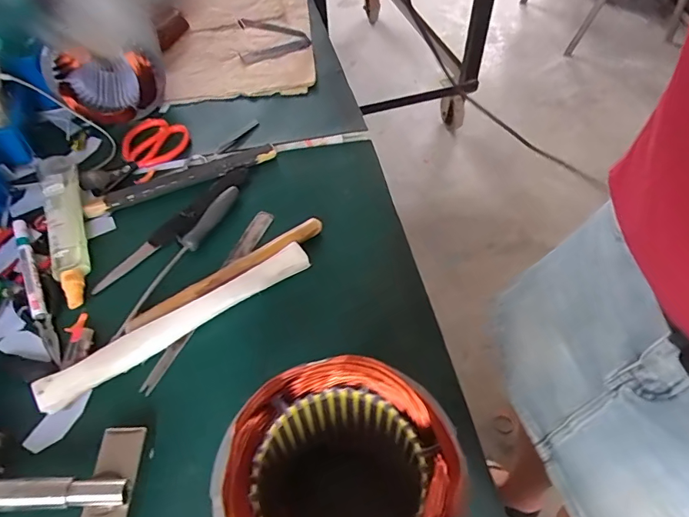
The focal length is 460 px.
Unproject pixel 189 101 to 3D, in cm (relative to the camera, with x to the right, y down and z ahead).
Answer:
(-24.5, -24.9, 72.0)

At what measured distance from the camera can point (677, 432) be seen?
1.174 feet

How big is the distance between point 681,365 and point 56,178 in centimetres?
68.7

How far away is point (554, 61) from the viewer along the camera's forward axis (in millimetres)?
2049

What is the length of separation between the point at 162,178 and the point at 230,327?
0.815ft

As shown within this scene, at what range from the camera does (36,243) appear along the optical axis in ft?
1.856

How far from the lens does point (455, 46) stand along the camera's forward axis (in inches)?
94.90

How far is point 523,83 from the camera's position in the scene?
76.96 inches

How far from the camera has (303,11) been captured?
3.080 ft

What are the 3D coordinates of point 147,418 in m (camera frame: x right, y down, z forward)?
(-0.192, 0.156, 0.442)

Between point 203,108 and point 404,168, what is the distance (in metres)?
1.076

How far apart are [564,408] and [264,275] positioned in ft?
1.168

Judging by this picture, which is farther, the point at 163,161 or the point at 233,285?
the point at 163,161

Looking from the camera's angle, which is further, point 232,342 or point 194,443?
point 232,342

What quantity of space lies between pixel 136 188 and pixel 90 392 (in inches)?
10.62

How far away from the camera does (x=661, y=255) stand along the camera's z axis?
0.306 metres

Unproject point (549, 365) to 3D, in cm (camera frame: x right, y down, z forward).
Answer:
(23.1, 12.1, 51.3)

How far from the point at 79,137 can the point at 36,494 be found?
51.7cm

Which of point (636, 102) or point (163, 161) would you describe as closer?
point (163, 161)

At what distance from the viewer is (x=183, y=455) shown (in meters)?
0.429

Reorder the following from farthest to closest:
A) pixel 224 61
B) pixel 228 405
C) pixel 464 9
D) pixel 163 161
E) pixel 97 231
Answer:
pixel 464 9 > pixel 224 61 > pixel 163 161 > pixel 97 231 > pixel 228 405

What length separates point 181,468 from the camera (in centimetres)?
42.2

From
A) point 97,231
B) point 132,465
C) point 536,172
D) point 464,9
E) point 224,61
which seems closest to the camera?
point 132,465
